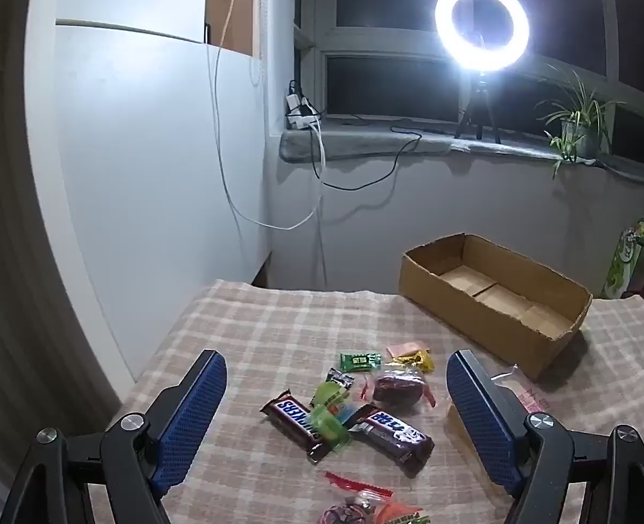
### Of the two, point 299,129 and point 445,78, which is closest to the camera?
point 299,129

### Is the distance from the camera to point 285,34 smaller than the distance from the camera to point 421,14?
Yep

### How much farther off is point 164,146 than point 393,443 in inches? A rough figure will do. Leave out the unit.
5

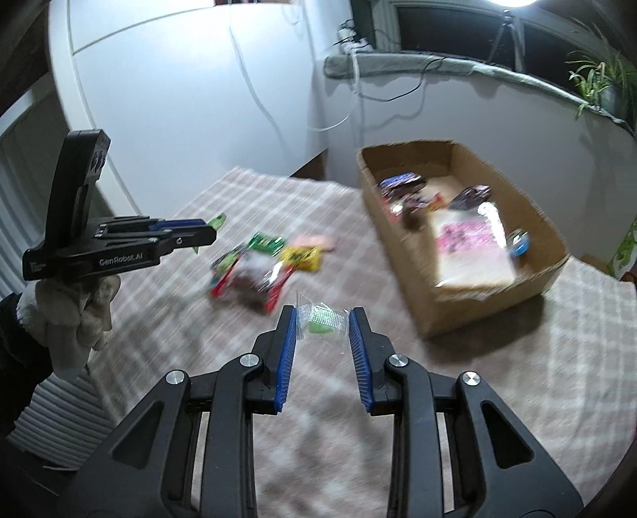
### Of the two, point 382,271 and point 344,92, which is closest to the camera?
point 382,271

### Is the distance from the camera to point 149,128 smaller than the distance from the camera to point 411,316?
Nope

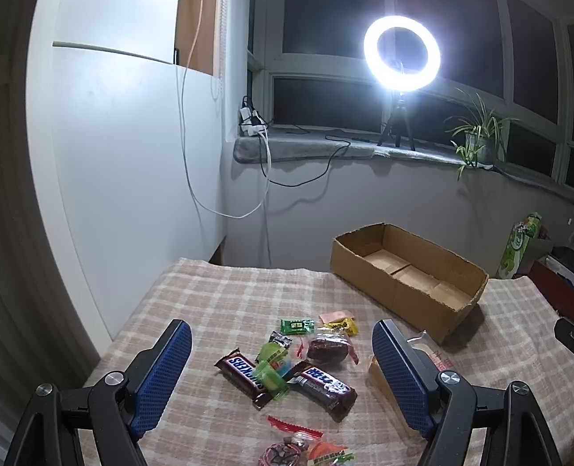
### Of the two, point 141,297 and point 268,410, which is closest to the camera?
point 268,410

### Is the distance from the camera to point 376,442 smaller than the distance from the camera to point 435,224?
Yep

